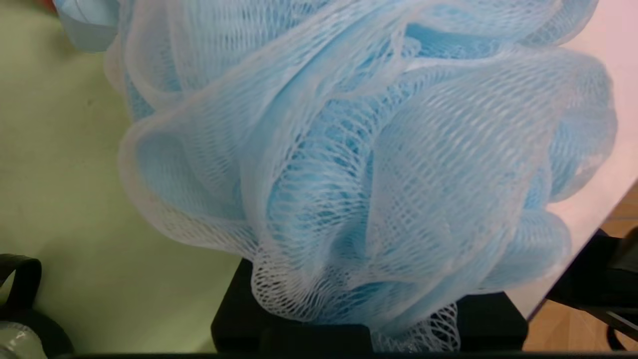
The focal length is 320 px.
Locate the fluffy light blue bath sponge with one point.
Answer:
(349, 150)

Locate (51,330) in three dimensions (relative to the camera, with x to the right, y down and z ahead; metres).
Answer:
(-0.116, 0.068, 0.140)

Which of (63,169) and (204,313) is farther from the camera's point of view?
(204,313)

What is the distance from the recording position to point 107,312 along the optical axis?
0.172 meters

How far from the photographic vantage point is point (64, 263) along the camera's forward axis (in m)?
0.166

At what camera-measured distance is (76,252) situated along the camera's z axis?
6.59 inches

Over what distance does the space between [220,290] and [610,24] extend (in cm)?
39.8

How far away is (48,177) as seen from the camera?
16.4cm

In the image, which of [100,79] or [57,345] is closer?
[57,345]

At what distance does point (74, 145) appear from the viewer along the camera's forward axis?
167mm

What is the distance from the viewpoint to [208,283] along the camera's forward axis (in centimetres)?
18.8

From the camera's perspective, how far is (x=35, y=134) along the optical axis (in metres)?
0.162

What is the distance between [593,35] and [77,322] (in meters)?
0.442

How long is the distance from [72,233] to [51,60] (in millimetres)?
90

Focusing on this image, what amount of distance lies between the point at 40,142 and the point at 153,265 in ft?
0.278

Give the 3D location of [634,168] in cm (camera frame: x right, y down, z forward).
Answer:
(30.1, -0.8, 30.2)

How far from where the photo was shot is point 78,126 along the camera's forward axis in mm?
168

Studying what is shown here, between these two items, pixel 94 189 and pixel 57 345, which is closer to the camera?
pixel 57 345

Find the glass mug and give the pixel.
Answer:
(17, 331)

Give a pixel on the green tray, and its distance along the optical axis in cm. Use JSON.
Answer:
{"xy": [60, 175], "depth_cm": 16.5}
